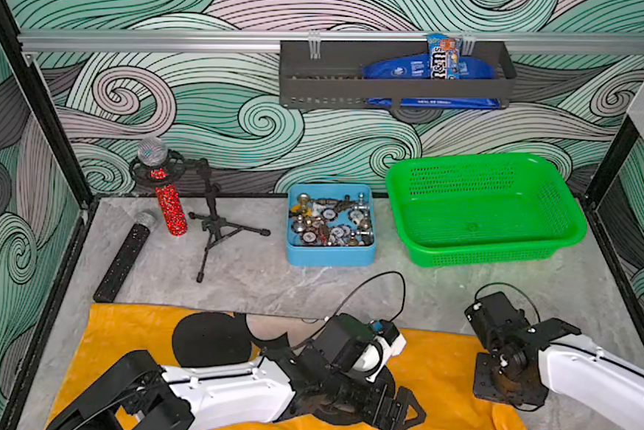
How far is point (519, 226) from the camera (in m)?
1.181
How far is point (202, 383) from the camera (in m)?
0.530
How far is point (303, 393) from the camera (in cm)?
64.7
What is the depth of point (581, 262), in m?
1.119
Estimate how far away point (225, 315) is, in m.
1.011
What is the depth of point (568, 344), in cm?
59.9
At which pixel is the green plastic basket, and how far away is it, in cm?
(515, 209), 120.5 cm
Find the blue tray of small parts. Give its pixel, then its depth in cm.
(333, 225), 117.4 cm
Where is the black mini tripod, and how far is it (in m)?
(216, 227), 1.093 m
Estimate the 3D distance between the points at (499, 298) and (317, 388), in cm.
28.4
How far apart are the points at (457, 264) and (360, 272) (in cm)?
19.9
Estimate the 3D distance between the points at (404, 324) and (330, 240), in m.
0.241
